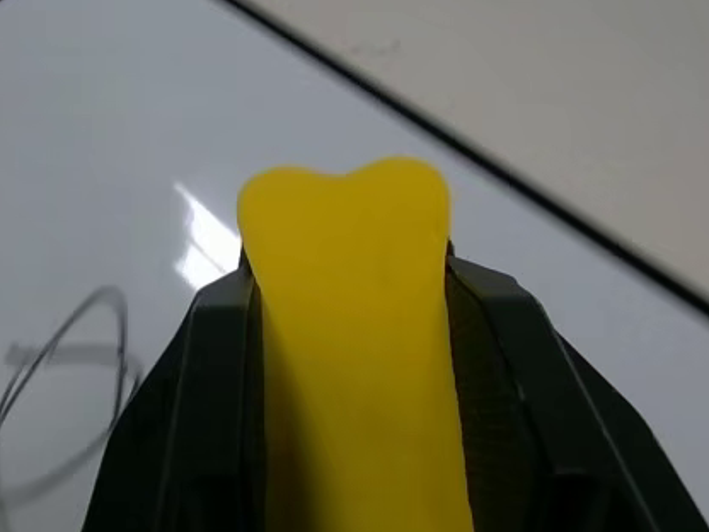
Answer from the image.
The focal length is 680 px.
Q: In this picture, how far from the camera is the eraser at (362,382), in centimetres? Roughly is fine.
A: Close to 9 centimetres.
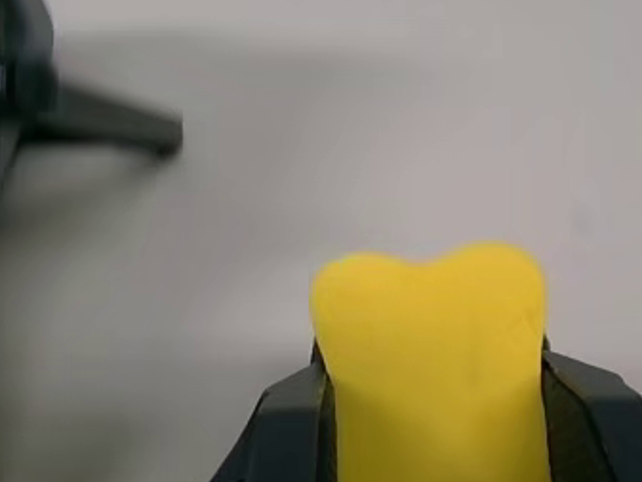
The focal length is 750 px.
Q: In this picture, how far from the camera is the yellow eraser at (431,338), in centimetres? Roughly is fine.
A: Close to 9 centimetres.
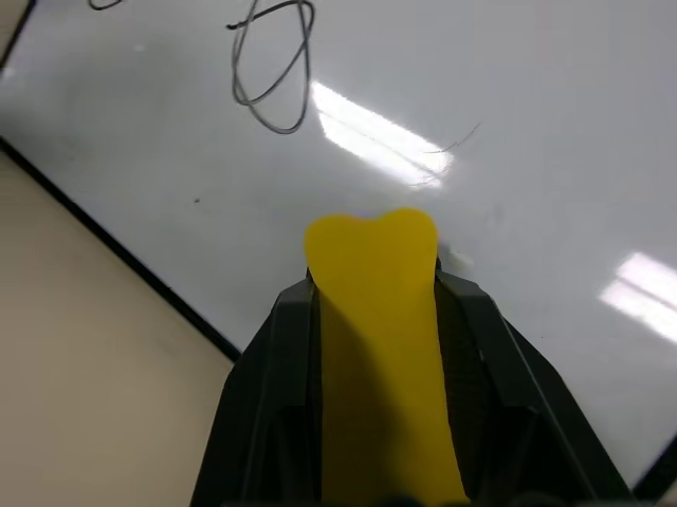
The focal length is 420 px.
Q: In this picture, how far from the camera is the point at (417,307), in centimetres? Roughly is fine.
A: Close to 9 centimetres.
